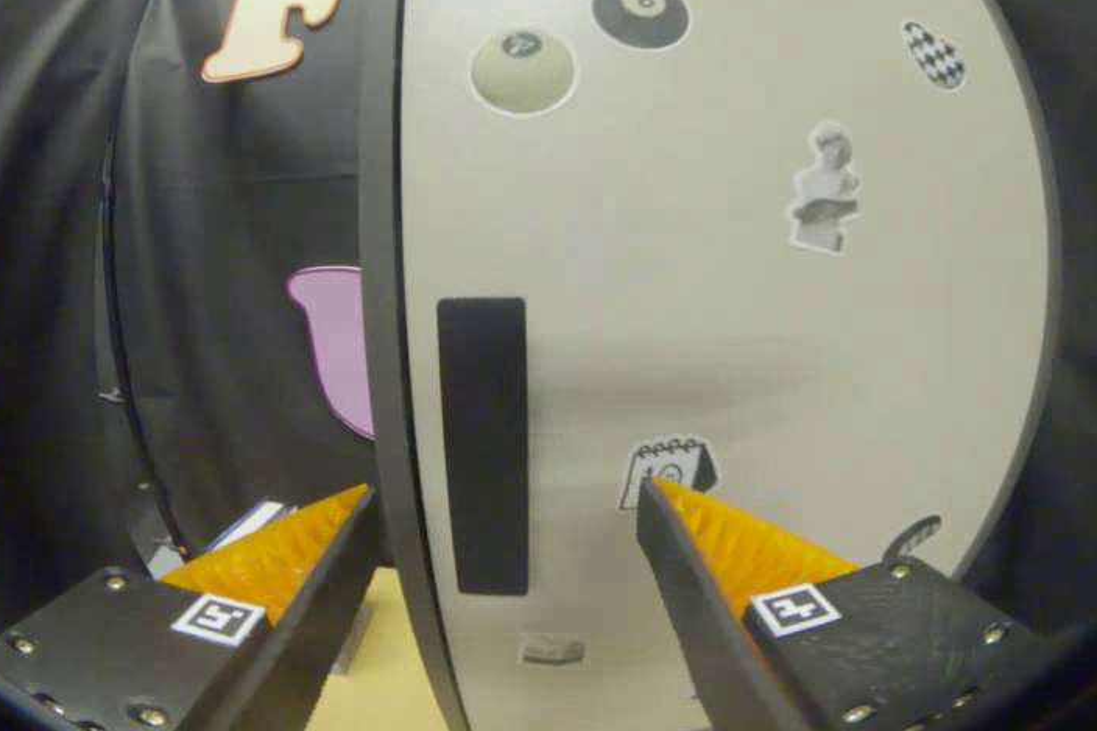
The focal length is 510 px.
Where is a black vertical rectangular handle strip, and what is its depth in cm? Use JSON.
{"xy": [483, 443], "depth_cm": 19.1}
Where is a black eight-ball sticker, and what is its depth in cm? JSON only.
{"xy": [641, 11], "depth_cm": 18.1}
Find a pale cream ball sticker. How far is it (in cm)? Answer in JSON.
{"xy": [524, 72], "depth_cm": 18.7}
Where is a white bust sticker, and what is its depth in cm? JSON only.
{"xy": [825, 190], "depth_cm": 18.1}
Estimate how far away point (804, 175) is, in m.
0.181
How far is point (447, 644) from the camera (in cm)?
21.8
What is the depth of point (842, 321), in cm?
18.6
